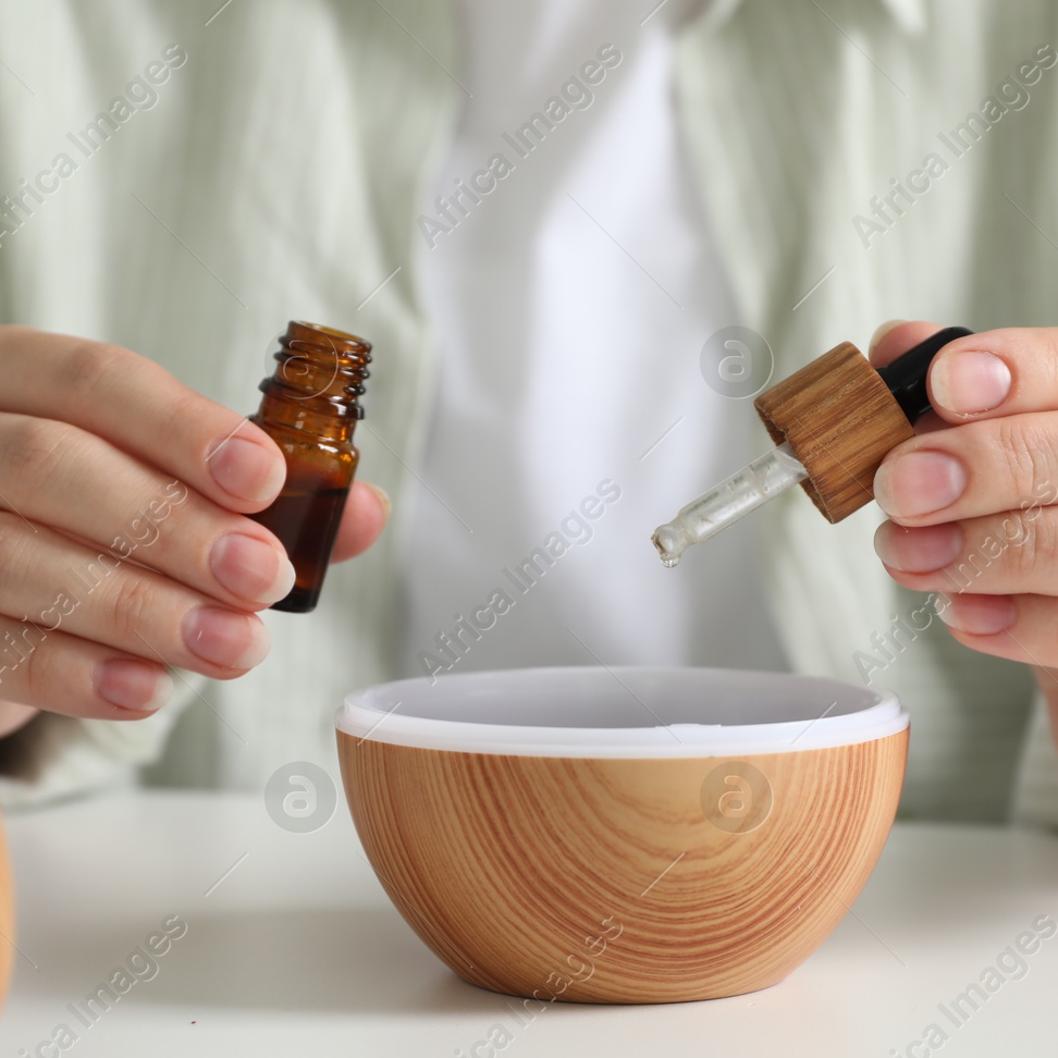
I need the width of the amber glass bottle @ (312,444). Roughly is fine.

0.02 metres

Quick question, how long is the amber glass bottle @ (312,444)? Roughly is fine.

0.06 metres

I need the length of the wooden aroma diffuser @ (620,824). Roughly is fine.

0.09 metres

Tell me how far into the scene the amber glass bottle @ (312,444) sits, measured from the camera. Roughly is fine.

0.39 metres

